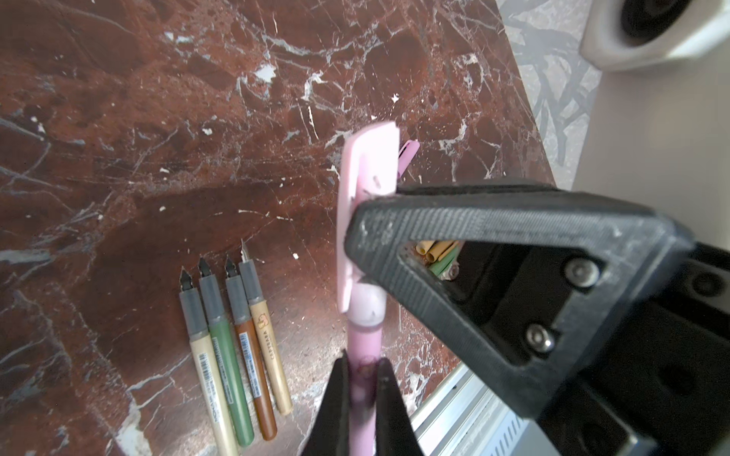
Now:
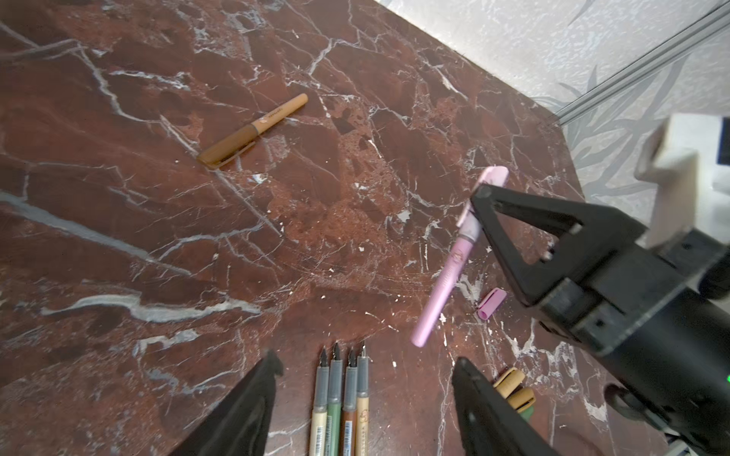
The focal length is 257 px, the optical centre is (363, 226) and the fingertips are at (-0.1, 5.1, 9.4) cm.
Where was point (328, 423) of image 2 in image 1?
[214, 345]
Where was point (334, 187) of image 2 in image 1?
[124, 44]
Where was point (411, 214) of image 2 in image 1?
[278, 69]
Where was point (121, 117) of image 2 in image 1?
out of view
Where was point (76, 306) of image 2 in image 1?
out of view
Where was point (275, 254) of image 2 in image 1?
[43, 169]
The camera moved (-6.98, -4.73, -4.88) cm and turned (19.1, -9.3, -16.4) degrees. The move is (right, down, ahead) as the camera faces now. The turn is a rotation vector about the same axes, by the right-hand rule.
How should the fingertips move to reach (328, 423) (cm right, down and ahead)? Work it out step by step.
Match in image 1: (214, 345)
Lens distortion: small
With the camera's turn undone = (214, 345) rotated by (-19.1, 9.3, 16.4) degrees = (200, 400)
Parallax in x = 200 − 328 = -128 px
Pixels from centre = 200 − 363 = -163 px
Depth = (focal length × move right − pixels from centre × move ahead) ÷ parallax = (257 × (-6.98) − (-163) × (-4.88)) ÷ (-128) = (-1793.86 − 795.44) ÷ (-128) = -2589.3 ÷ (-128) = 20.2 cm
Right of the camera ≈ -2.8 cm
Down from the camera ≈ 14.5 cm
From the fingertips = (right, down, depth) − fingertips = (-2.8, 14.5, 20.2) − (-0.1, 5.1, 9.4) = (-2.7, 9.4, 10.8) cm
Is that point where the fingertips would close? no
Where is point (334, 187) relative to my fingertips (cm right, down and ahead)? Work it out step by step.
Match in image 1: (124, 44)
Lens distortion: small
With the camera's turn undone = (124, 44) rotated by (-19.1, 9.3, 16.4) degrees = (256, 124)
Parallax in x = 256 − 334 = -78 px
Pixels from centre = 256 − 363 = -107 px
Depth = (focal length × move right − pixels from centre × move ahead) ÷ parallax = (257 × (-6.98) − (-107) × (-4.88)) ÷ (-78) = (-1793.86 − 522.16) ÷ (-78) = -2316.02 ÷ (-78) = 29.7 cm
Right of the camera ≈ -3.4 cm
Down from the camera ≈ -4.3 cm
From the fingertips = (right, down, depth) − fingertips = (-3.4, -4.3, 29.7) − (-0.1, 5.1, 9.4) = (-3.3, -9.4, 20.3) cm
Is that point where the fingertips would close? no
